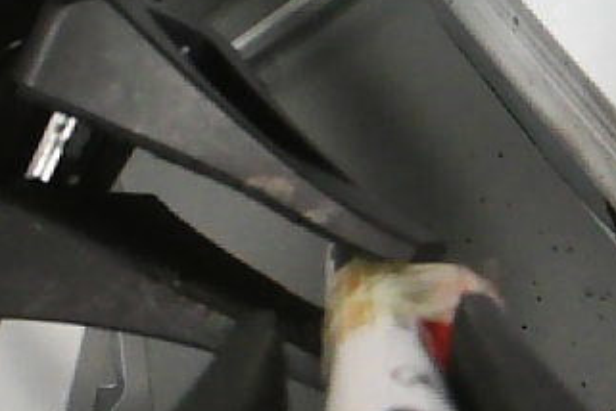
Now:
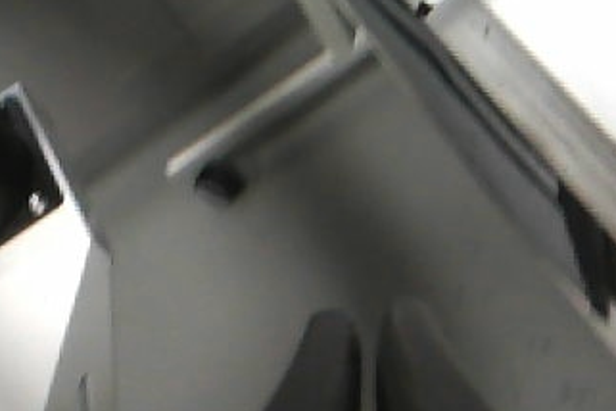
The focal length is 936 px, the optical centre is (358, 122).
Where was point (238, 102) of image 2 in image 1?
[256, 10]
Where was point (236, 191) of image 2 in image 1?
hidden
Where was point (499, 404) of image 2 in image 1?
[523, 308]
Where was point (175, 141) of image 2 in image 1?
hidden
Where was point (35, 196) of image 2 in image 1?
moved
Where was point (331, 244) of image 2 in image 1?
[353, 153]
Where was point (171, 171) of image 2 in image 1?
hidden
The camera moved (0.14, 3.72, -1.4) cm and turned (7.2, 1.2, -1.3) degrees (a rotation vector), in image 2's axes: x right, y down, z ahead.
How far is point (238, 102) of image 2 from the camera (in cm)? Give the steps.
Match in image 1: (256, 10)
Lens distortion: small
Corrected for the turn = (256, 10) rotated by (-7.2, -1.2, 1.3) degrees = (238, 126)
Disparity in y = 126 − 102 = 24 px
Pixels from centre = 126 − 122 = 4 px
Depth = (focal length × move down − pixels from centre × move ahead) / disparity = (936 × 3.72 − 4 × (-1.4)) / 24 = (3481.92 − (-5.6)) / 24 = 3487.52 / 24 = 145.3 cm
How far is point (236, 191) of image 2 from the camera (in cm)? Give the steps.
Match in image 1: hidden, so can't triangulate
Estimated depth ≈ 143.3 cm
